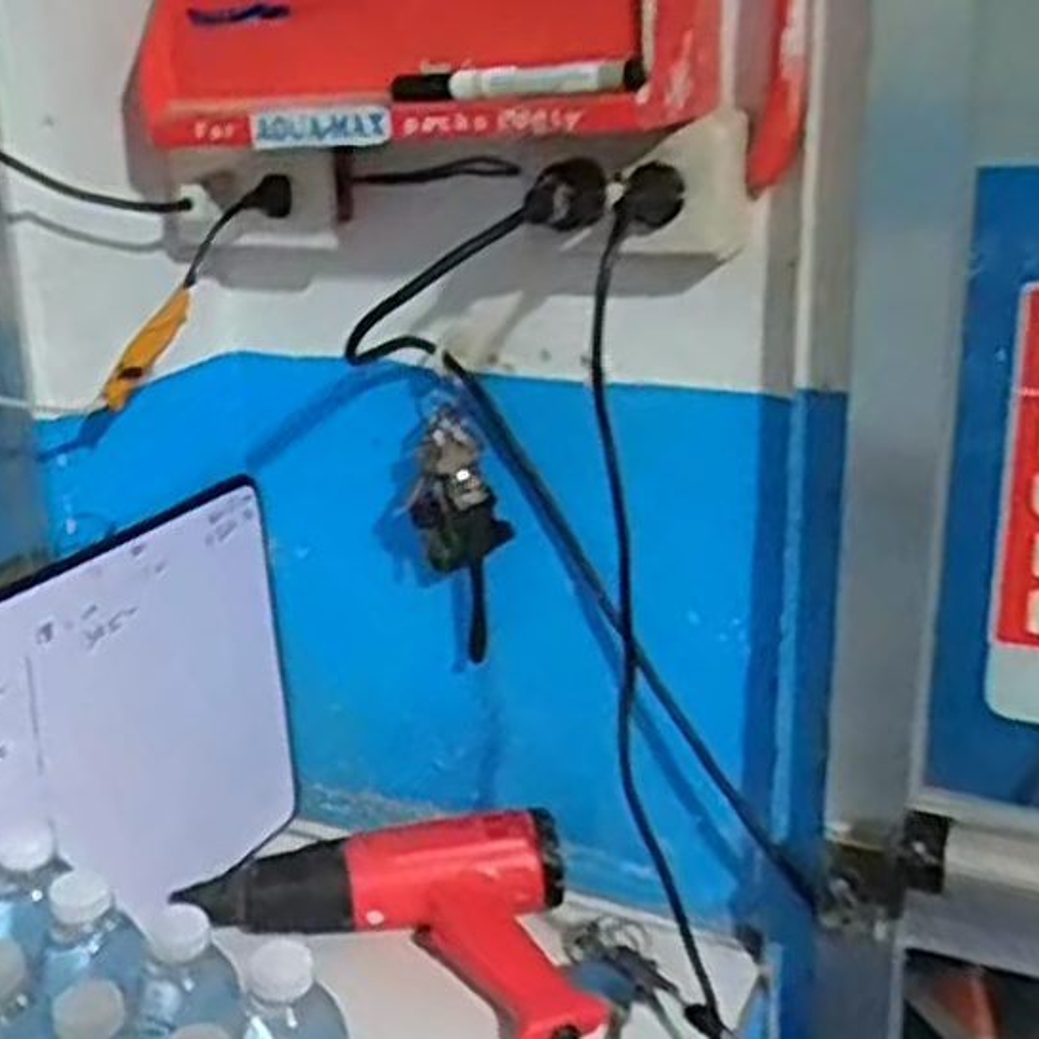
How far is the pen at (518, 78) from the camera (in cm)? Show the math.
Opposite edges: (390, 89), (646, 74)
Actual span parallel to the image plane ~ 13.1 cm
Apparent span = sqrt((646 - 390)**2 + (89 - 74)**2) = 256 px
Focal length ~ 1350 px
Distance = focal length * actual span / apparent span = 1350 * 13.1 / 256 = 69.1 cm
